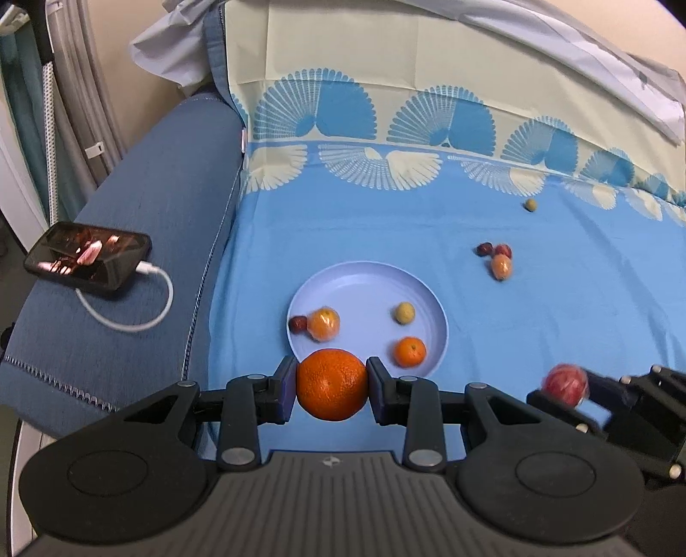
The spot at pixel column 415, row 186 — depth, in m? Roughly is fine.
Roughly 0.61 m from the viewpoint.

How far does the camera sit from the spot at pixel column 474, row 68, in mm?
Depth: 537 mm.

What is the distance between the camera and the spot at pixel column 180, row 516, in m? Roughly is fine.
About 0.04 m.

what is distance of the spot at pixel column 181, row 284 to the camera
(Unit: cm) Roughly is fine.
The camera is 33 cm from the spot at pixel column 181, row 284.

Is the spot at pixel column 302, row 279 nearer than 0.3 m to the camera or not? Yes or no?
No

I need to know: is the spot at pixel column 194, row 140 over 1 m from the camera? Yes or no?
No

